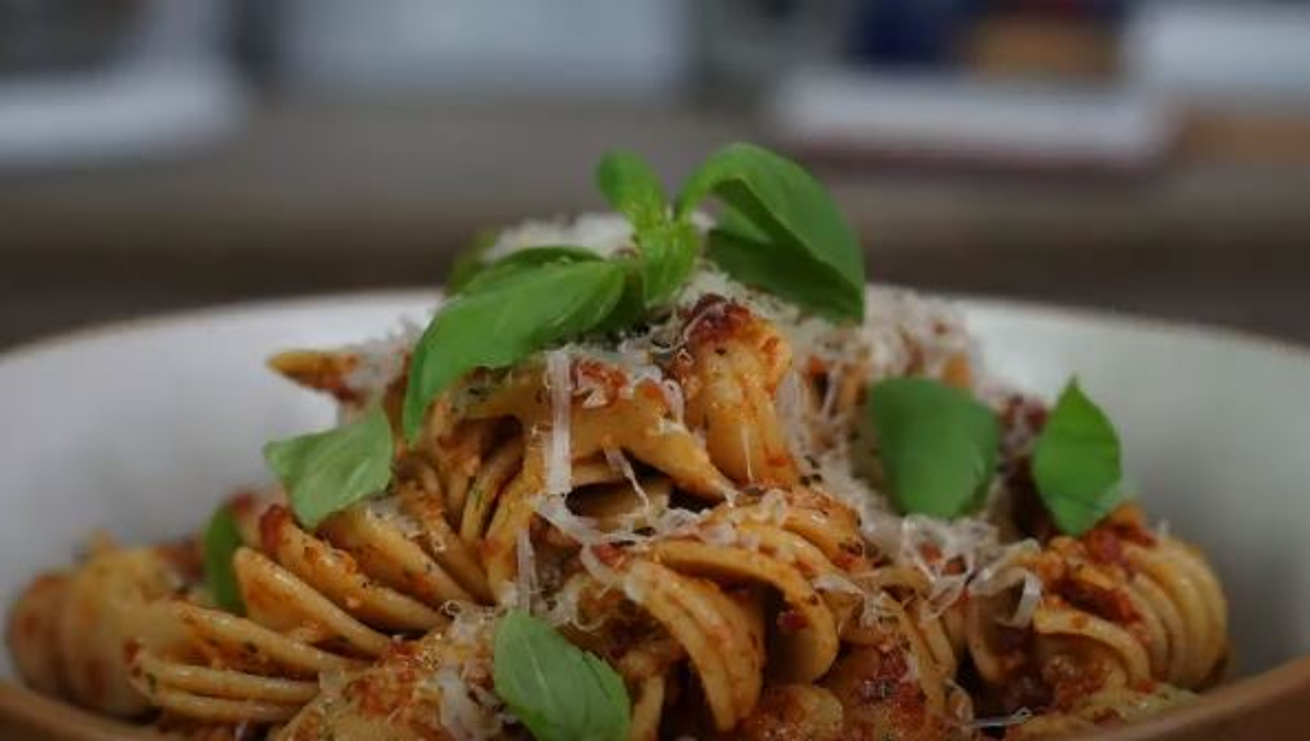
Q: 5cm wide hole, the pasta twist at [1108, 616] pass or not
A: yes
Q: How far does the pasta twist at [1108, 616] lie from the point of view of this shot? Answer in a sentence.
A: Seen from the camera, the pasta twist at [1108, 616] lies at a depth of 38.6cm.
